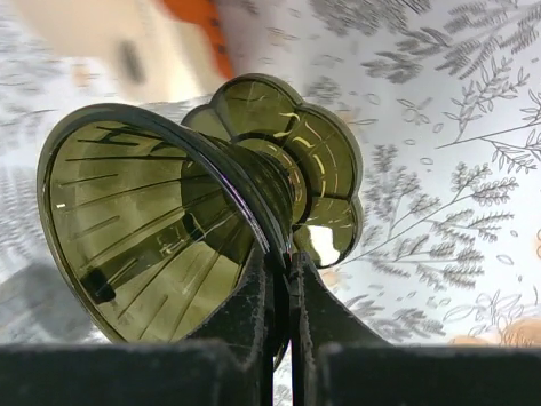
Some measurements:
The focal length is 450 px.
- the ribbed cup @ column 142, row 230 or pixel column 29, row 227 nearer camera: The ribbed cup @ column 142, row 230
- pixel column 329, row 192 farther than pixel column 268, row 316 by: 3.8 inches
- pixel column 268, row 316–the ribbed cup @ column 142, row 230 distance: 4.9 inches
